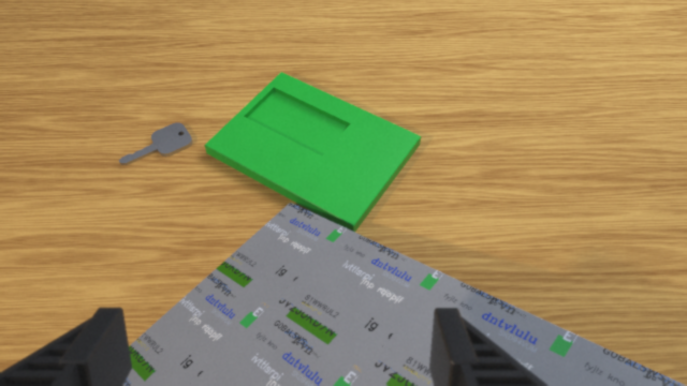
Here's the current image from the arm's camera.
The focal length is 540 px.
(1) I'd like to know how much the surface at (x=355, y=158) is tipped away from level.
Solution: approximately 0 deg
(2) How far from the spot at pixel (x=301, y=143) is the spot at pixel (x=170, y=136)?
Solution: approximately 9 cm
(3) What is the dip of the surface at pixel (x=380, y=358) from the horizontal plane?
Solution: approximately 21 deg
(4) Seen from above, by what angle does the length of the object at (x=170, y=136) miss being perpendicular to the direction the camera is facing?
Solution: approximately 34 deg
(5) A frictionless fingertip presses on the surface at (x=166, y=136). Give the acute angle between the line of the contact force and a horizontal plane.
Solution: approximately 90 deg
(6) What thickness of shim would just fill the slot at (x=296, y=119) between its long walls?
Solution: approximately 3 cm
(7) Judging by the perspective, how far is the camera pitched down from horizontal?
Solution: approximately 54 deg
